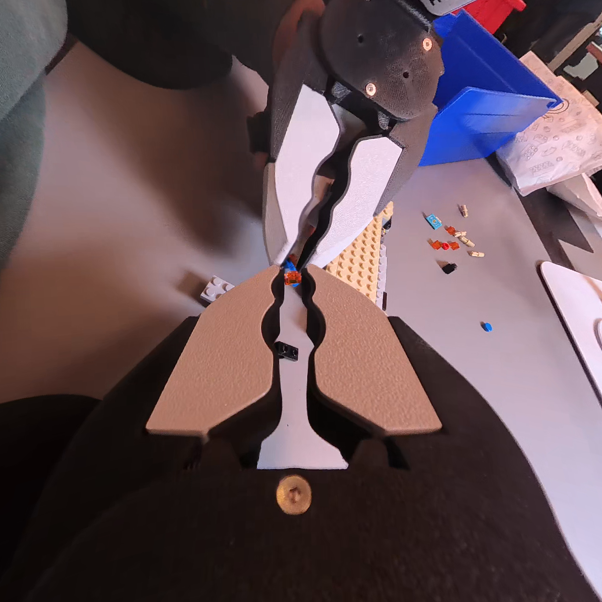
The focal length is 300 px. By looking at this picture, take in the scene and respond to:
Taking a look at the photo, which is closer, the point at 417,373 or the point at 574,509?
the point at 417,373

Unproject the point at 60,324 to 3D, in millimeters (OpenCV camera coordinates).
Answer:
(-117, 11, 141)

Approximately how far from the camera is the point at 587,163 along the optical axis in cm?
40.9

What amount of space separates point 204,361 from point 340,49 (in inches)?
6.14

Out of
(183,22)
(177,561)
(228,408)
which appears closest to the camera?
(177,561)

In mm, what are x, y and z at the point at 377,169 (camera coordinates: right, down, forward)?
(42, -73, 161)

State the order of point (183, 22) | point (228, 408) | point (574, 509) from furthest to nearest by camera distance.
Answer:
point (183, 22)
point (574, 509)
point (228, 408)

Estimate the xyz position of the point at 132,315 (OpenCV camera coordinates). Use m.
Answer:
(-0.090, 0.007, 0.156)

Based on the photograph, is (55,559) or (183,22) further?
(183,22)

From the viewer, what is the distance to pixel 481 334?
0.267 metres

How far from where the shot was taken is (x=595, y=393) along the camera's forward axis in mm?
296

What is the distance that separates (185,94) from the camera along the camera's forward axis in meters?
0.252

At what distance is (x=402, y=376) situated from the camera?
77mm

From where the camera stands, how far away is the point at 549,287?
347 mm

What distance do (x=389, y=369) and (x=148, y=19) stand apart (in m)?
0.357

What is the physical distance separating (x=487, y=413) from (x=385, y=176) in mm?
134

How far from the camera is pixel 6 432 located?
0.108 metres

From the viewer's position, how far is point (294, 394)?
0.569 ft

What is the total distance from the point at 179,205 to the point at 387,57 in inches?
5.90

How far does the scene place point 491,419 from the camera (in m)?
0.068

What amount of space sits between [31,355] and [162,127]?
0.612 feet

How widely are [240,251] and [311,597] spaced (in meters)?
0.182
